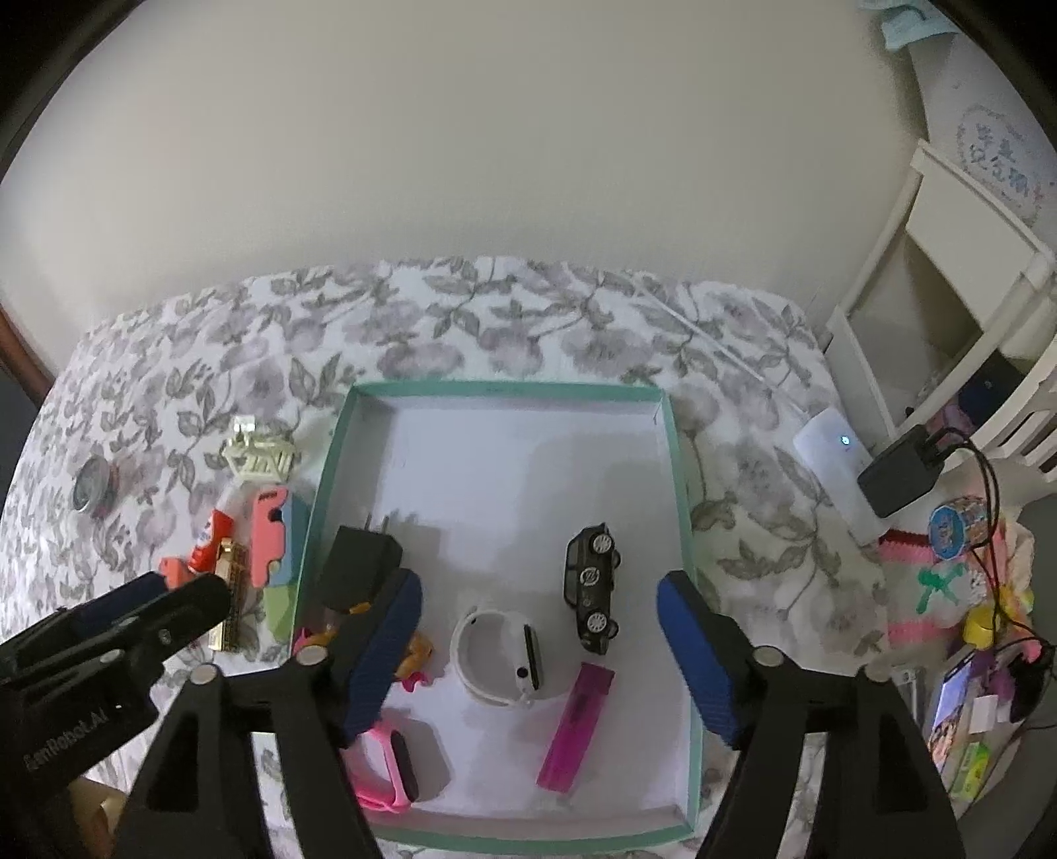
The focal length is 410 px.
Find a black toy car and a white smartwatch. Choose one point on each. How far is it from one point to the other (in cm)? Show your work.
Black toy car: at (593, 589), depth ≈ 21.0 cm
White smartwatch: at (499, 658), depth ≈ 21.9 cm
Difference across the image ≈ 7.0 cm
Depth difference = 21.9 - 21.0 = 0.9 cm
Straight-line distance = √(difference across the image² + depth difference²) = √(7.0² + 0.9²) = 7.1 cm
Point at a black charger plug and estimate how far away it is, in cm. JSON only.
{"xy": [361, 562], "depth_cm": 21.6}
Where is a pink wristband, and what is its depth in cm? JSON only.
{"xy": [390, 760], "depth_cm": 16.8}
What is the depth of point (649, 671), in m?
0.216
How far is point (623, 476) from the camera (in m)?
0.277
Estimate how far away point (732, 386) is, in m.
0.322
